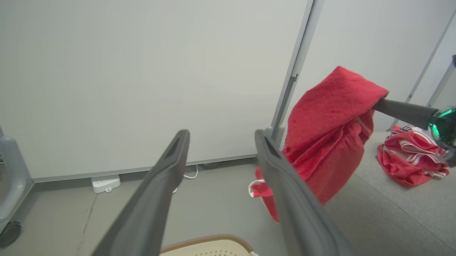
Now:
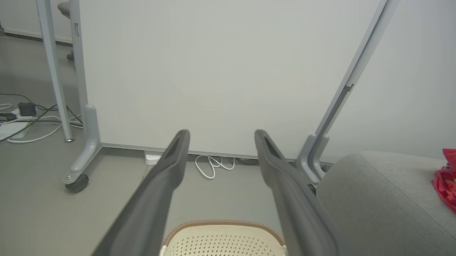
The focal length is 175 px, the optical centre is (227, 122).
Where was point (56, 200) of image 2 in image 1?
out of view
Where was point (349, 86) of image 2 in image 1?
[294, 77]
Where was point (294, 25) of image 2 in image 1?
[231, 21]
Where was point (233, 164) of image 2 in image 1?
[196, 171]
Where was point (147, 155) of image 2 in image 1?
[94, 183]
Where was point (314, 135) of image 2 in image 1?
[270, 127]
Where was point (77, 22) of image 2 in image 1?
out of view
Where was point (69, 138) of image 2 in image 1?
out of view
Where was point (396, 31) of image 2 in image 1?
[328, 20]
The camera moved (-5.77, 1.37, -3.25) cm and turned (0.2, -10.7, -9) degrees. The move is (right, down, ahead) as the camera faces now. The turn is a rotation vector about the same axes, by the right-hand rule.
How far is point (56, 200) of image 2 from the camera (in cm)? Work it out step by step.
Match in image 1: out of view, so can't triangulate
Depth by eye ≈ 54.0 cm
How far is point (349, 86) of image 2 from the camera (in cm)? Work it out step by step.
Match in image 1: (294, 77)
Lens distortion: small
Without the rotation = (294, 77) rotated by (-0.2, 10.7, 9) degrees = (342, 88)
Shift in x = 342 - 349 = -7 px, too small to triangulate
Depth by eye ≈ 75.0 cm
